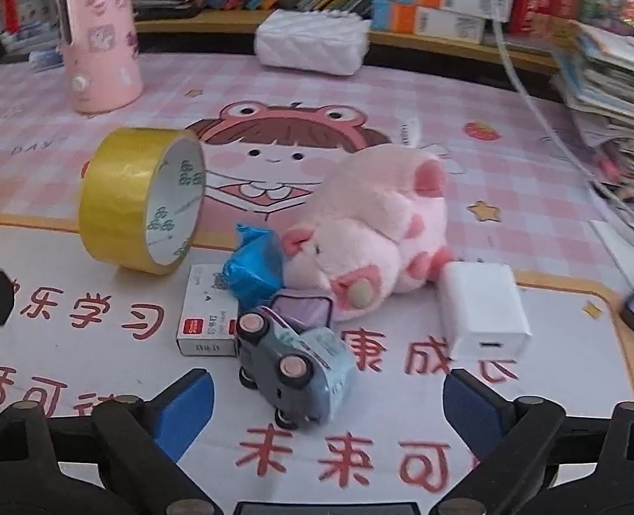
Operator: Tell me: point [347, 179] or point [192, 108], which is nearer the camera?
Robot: point [347, 179]
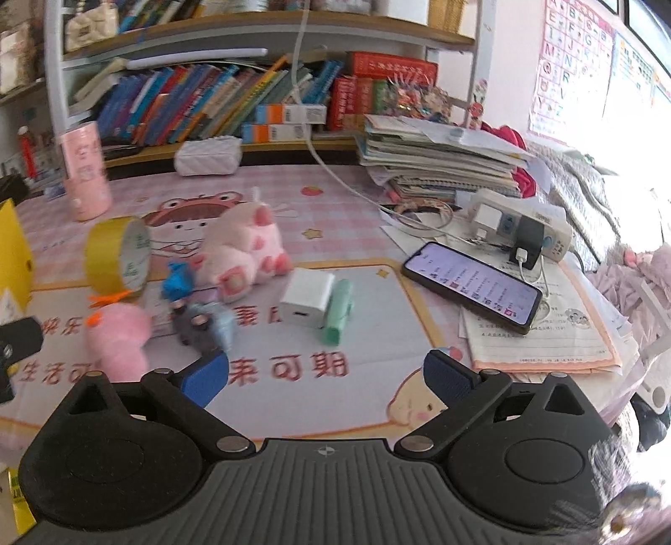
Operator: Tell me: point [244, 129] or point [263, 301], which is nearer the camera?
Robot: point [263, 301]
